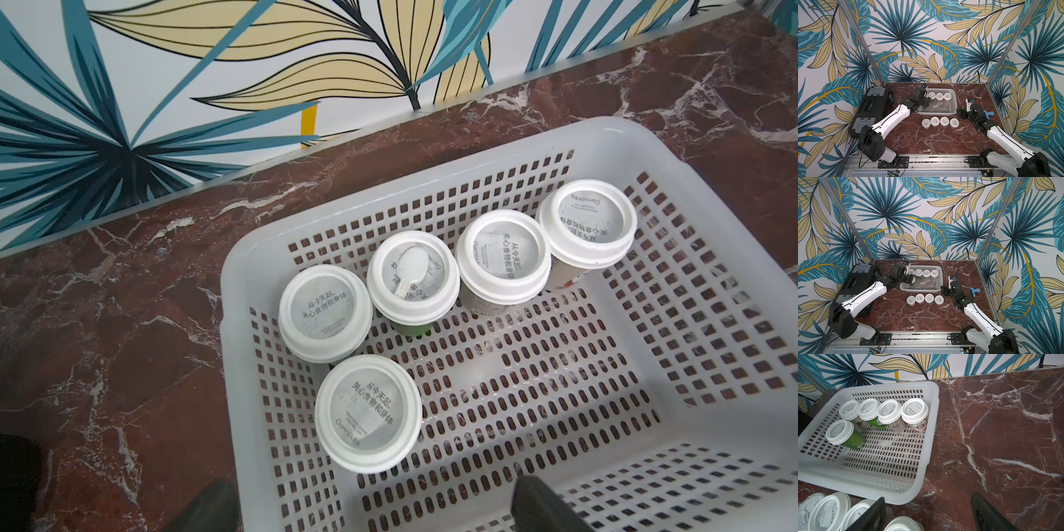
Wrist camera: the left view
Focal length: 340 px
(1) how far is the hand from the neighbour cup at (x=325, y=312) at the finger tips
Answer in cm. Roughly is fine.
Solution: 17
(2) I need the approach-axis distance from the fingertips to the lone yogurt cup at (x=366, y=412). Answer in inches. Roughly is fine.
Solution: 4
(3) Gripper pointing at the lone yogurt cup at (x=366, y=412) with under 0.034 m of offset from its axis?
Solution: no
